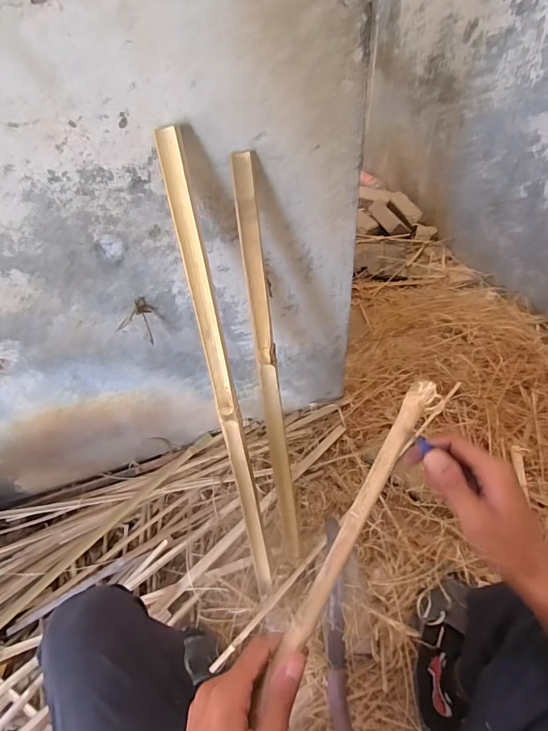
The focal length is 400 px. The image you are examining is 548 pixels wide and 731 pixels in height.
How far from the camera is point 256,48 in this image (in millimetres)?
508

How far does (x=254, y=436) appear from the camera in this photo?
1097 mm

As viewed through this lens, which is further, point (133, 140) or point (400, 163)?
point (400, 163)

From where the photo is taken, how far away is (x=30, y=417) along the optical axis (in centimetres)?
85.4

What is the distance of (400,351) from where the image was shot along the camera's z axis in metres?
1.285

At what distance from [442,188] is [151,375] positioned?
4.291 feet

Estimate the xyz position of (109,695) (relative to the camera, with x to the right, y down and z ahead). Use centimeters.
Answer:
(-16.5, 33.0, 40.2)

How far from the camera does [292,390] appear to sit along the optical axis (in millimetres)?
1050

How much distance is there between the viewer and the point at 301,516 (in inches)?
37.62

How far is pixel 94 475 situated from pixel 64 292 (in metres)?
0.577

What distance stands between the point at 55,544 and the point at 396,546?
0.779 meters

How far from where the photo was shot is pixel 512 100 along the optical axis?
113.7 cm

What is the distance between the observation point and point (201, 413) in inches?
41.55

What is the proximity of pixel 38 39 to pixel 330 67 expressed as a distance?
13.92 inches

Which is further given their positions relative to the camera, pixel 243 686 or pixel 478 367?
pixel 478 367

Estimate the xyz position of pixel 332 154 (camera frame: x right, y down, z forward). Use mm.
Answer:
(93, -334, 637)

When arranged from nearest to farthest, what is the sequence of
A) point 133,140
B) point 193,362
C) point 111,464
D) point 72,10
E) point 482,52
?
1. point 72,10
2. point 133,140
3. point 193,362
4. point 111,464
5. point 482,52

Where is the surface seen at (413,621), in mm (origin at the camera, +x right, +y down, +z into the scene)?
(281, 516, 812)

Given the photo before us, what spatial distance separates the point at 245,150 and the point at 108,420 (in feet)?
2.219

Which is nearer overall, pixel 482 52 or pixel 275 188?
pixel 275 188

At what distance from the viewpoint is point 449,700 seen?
0.624 m

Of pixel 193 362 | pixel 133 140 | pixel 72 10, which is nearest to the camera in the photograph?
pixel 72 10

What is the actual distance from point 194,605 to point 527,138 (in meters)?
1.478
